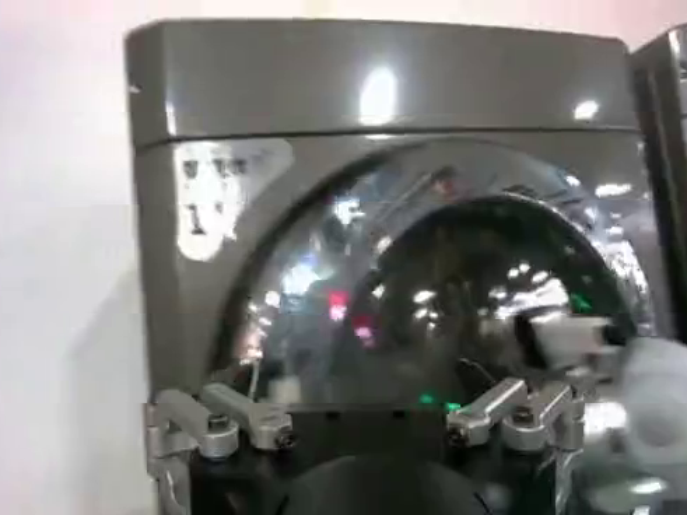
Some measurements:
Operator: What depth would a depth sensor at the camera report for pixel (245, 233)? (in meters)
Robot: 0.481 metres.
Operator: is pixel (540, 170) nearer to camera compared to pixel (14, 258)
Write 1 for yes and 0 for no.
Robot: 1
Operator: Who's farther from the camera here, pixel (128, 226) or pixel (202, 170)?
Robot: Pixel (128, 226).
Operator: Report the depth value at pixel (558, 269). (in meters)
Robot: 0.542 metres.
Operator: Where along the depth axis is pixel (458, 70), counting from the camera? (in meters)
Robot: 0.566 metres.
